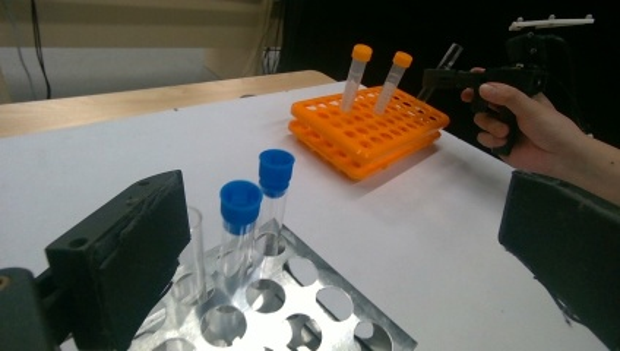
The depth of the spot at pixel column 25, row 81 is 1.22 m.
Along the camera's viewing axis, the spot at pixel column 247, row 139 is 0.39 m out.
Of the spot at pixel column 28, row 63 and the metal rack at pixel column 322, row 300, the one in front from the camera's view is the metal rack at pixel column 322, row 300.
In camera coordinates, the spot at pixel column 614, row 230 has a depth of 0.06 m.
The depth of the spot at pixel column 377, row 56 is 1.28 m.
